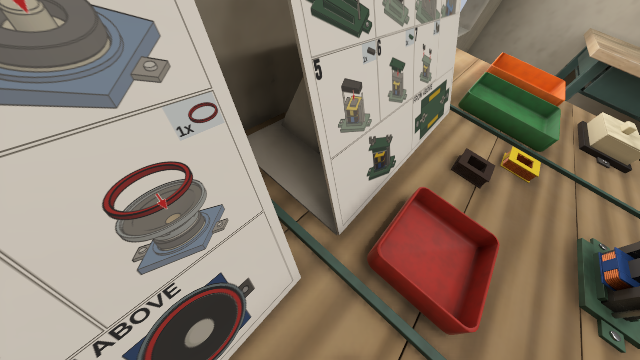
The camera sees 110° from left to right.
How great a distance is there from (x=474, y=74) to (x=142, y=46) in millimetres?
870

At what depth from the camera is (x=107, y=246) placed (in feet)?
0.347

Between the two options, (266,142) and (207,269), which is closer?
(207,269)

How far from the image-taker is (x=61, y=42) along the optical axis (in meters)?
0.083

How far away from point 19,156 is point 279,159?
0.798 feet

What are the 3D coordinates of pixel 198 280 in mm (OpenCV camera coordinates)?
(-77, 63, 144)

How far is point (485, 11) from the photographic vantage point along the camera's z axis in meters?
1.277

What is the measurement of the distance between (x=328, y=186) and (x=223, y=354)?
160 mm

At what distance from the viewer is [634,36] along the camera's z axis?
124.0 centimetres

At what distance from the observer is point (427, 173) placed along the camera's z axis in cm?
37.2

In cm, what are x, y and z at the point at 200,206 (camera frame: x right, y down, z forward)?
(-7.0, 1.6, 13.4)

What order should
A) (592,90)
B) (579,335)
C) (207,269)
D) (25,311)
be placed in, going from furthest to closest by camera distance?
(592,90) > (579,335) > (207,269) > (25,311)

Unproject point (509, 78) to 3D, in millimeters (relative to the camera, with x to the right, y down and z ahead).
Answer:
(523, -280, 628)

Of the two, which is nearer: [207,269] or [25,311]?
[25,311]

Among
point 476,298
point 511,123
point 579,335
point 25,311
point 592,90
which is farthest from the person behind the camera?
point 592,90

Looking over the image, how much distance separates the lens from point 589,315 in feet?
0.900

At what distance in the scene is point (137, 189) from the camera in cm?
10.9

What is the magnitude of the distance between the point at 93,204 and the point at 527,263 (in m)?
0.437

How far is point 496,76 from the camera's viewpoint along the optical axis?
0.619 m

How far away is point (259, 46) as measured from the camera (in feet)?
0.929

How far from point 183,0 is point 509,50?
2170 millimetres

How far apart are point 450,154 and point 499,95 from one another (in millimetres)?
385

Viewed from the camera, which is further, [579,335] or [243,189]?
[579,335]
